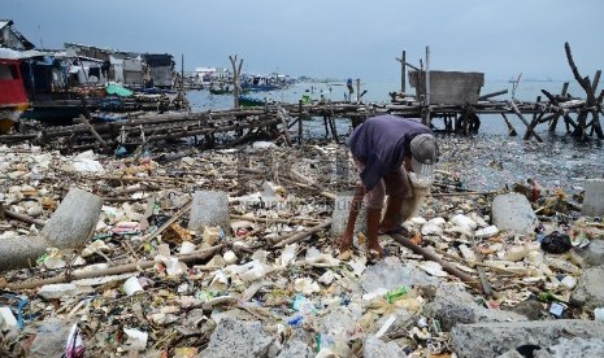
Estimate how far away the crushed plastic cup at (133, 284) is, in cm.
403.1
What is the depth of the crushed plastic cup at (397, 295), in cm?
384.4
